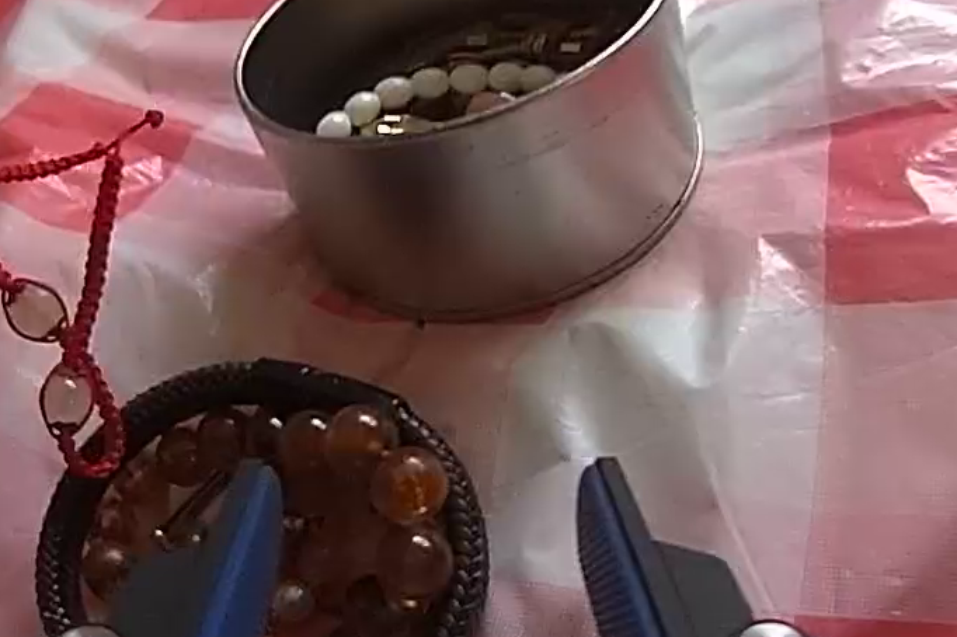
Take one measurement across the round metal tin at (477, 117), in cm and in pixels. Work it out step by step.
Real span ~ 8.5 cm
Edge pixels: (281, 180), (683, 53)
Span in pixels = sqrt((683 - 281)**2 + (180 - 53)**2) = 422 px
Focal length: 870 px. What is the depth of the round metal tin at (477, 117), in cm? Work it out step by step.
Depth = focal length * real span / span in pixels = 870 * 8.5 / 422 = 17.5 cm
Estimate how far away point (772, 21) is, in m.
0.205
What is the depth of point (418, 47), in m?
0.229
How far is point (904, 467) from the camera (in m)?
0.120
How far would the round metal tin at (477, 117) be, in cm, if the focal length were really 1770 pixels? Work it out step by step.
Depth = focal length * real span / span in pixels = 1770 * 8.5 / 422 = 35.7 cm
